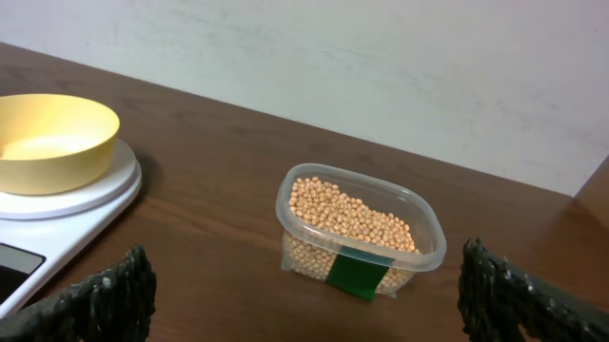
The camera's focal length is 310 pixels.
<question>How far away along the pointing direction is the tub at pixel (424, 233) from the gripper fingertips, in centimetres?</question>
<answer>Looks like 18.0 cm.</answer>
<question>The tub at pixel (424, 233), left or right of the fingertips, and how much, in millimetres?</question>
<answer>Probably 121 mm right.</answer>
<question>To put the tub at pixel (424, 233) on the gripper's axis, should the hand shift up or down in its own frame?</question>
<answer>Move down.</answer>
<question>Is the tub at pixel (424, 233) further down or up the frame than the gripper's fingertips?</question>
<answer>The tub at pixel (424, 233) is further up in the frame.</answer>
